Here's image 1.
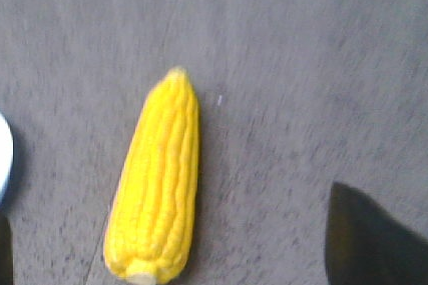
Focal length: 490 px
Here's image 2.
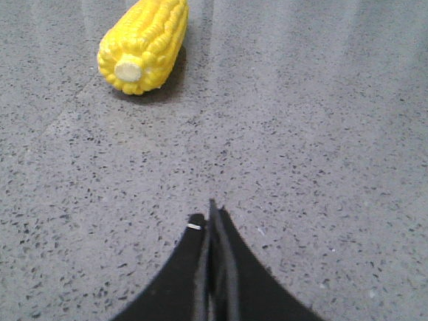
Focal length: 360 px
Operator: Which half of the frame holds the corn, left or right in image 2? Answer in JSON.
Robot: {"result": "left"}
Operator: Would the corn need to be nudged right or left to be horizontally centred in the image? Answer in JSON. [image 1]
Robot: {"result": "right"}
